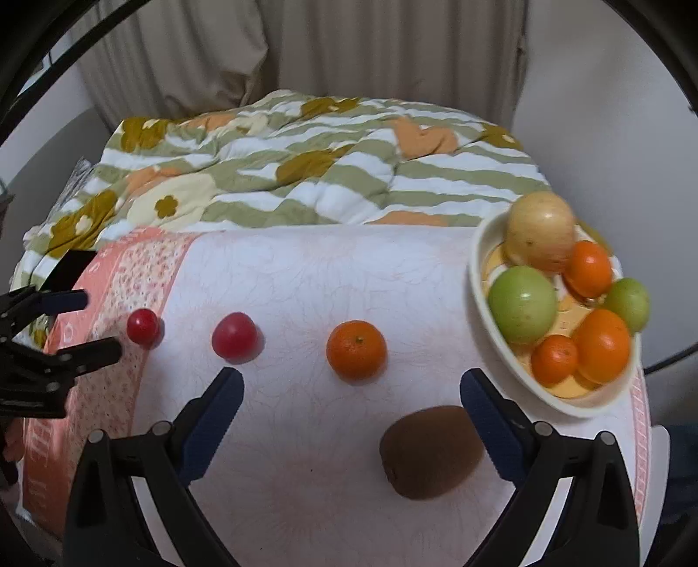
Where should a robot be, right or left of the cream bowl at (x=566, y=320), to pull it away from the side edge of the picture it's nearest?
left
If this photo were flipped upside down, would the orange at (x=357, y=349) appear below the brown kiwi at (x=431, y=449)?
yes
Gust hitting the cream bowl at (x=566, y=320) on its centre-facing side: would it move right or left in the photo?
right
